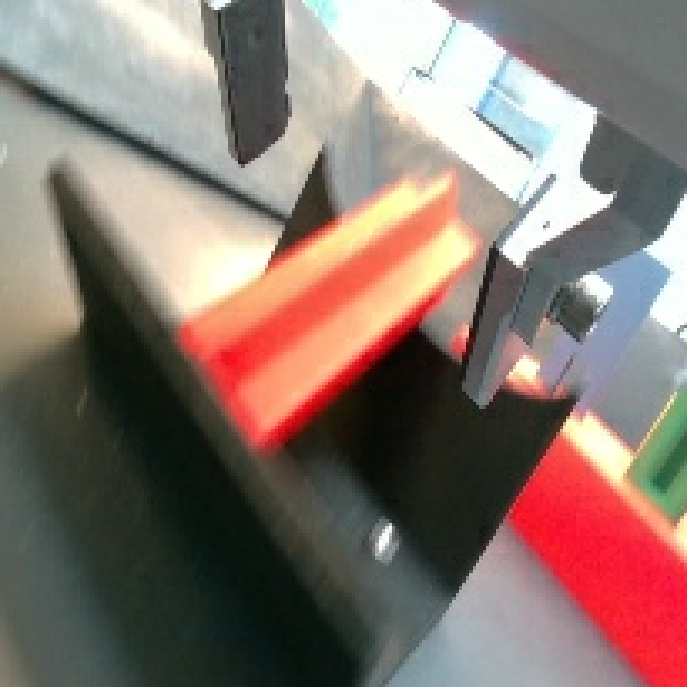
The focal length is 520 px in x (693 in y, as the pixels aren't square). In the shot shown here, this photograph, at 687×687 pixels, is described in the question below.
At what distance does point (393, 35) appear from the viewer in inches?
129.87

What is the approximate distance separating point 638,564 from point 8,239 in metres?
0.296

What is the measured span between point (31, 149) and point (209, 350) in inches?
6.66

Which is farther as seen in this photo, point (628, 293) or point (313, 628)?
point (628, 293)

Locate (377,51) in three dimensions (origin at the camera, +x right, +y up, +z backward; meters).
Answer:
(0.214, 1.402, -3.333)

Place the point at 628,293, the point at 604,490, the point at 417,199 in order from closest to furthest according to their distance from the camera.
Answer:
the point at 417,199 → the point at 604,490 → the point at 628,293

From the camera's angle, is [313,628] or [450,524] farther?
[450,524]

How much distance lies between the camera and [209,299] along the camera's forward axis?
24.5 centimetres

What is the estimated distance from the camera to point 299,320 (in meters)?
0.141

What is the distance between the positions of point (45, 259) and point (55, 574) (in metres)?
0.106

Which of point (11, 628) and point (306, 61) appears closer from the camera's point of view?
point (11, 628)

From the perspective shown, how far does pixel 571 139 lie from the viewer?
2972mm

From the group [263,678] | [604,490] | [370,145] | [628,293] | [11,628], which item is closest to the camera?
[11,628]

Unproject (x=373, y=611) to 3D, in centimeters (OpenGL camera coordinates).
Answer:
(0.5, -3.4, -8.8)

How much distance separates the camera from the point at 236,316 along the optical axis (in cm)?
13.6

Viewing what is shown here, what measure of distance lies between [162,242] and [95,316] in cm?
11.5

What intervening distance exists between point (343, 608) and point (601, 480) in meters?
0.230

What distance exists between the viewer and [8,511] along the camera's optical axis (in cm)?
10.3

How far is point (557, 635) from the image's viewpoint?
0.232 m

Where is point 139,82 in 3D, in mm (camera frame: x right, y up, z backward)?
(-137, 131, -345)

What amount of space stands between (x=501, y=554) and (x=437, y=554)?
0.297 feet

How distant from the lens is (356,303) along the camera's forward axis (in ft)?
0.500

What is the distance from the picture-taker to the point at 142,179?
0.308 m
